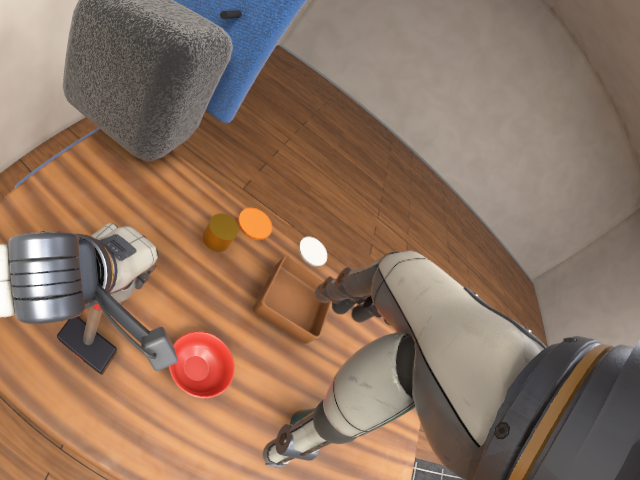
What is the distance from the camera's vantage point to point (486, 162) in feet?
13.108

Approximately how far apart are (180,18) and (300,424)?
0.641 m

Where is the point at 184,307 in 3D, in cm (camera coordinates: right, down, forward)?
(-24.7, 12.3, 50.5)

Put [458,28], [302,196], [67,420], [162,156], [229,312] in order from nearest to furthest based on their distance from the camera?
[67,420], [229,312], [162,156], [302,196], [458,28]

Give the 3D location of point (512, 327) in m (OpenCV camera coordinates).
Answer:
(0.056, 0.025, 0.073)

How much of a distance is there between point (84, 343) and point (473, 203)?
510.7 centimetres

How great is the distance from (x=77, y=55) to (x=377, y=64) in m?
3.963

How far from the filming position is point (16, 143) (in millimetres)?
900

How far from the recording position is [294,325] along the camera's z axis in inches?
22.39

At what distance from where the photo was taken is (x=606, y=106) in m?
2.688

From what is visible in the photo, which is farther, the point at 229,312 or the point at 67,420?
the point at 229,312

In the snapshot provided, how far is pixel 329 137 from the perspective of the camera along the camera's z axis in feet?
9.358

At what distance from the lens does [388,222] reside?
2.631 meters

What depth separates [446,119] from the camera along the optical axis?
12.454 feet

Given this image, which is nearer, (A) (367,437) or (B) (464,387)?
(B) (464,387)

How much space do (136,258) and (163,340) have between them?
130mm

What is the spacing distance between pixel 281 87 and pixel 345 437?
3283mm

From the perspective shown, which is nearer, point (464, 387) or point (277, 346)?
point (464, 387)

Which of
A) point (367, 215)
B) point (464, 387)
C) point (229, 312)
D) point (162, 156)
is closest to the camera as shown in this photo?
point (464, 387)

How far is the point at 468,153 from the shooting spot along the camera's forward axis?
13.146ft

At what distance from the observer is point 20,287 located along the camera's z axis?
123mm

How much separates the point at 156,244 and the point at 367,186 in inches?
94.57

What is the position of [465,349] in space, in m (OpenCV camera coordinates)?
(0.039, 0.029, 0.071)
